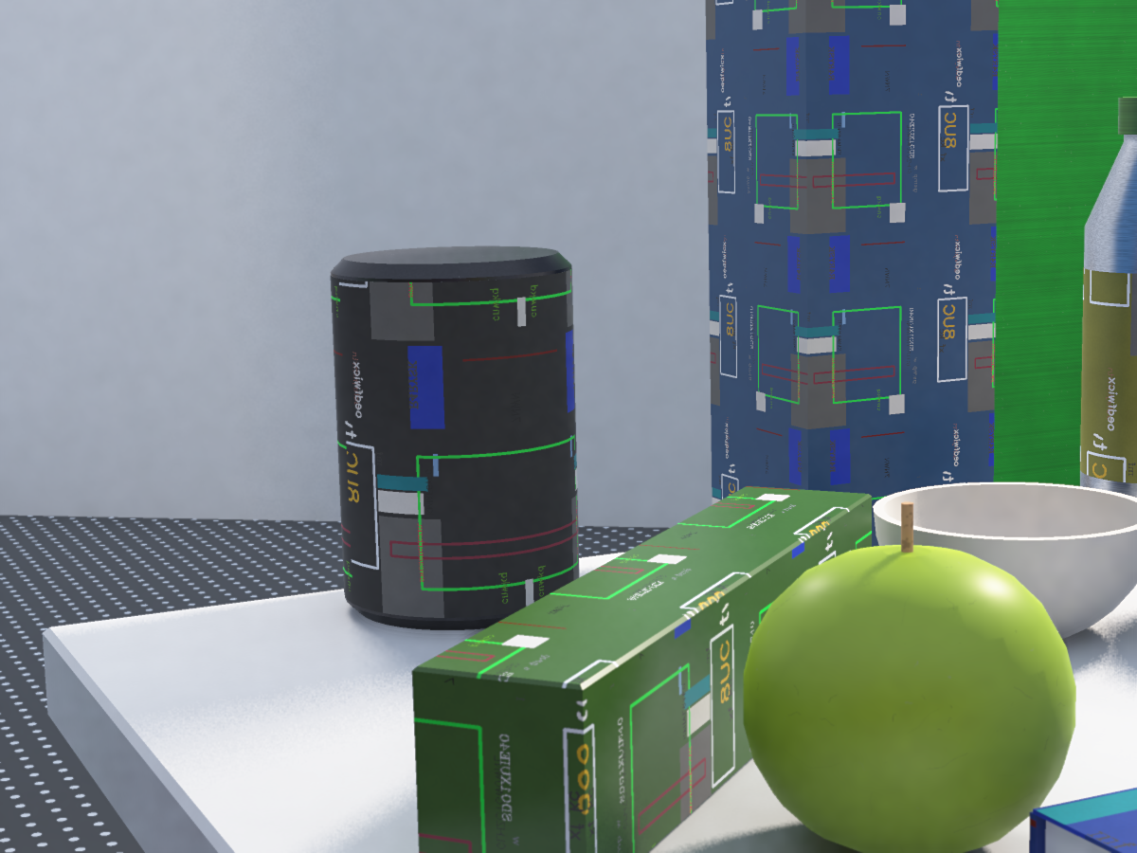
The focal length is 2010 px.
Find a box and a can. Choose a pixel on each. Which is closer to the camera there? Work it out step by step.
Box: pixel (616, 684), depth ≈ 40.1 cm
Can: pixel (455, 432), depth ≈ 58.8 cm
Compare the depths: 40.1 < 58.8
Answer: box
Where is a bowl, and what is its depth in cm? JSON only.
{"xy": [1041, 565], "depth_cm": 54.6}
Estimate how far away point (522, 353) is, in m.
0.591
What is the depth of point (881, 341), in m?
0.641
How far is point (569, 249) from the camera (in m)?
3.909
